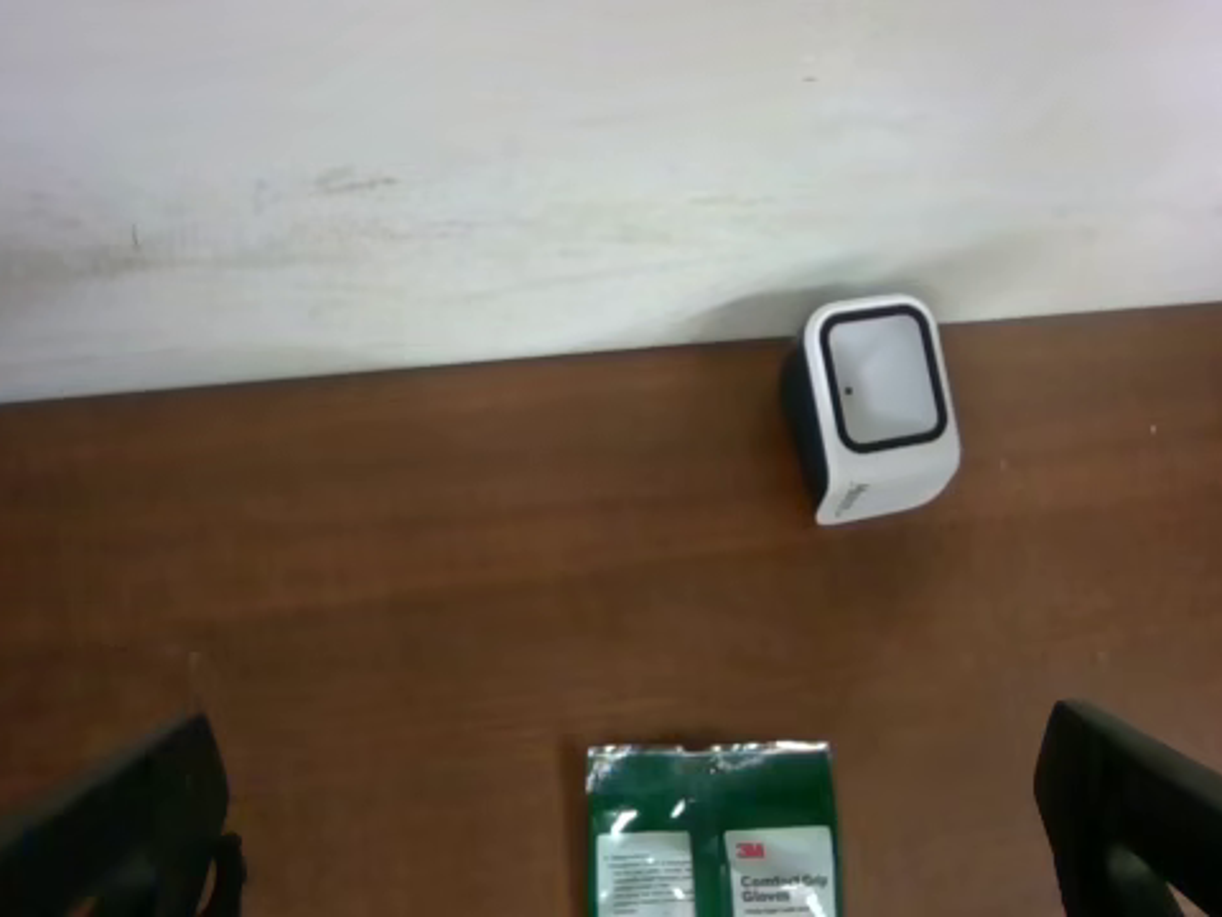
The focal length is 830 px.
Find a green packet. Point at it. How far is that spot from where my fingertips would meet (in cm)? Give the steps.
Where the fingertips would meet: at (631, 755), depth ≈ 9.5 cm
Green packet: at (711, 818), depth ≈ 45.4 cm
Ahead = object depth − fingertip depth = 45.4 − 9.5 = 35.9 cm
Right of the fingertips ≈ 4.1 cm
Down from the fingertips ≈ 16.3 cm
Total distance = √(ahead² + right² + down²) = √(35.9² + 4.1² + 16.3²) = 39.6 cm
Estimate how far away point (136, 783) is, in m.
0.08
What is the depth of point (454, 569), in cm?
49.8
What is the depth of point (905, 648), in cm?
51.3
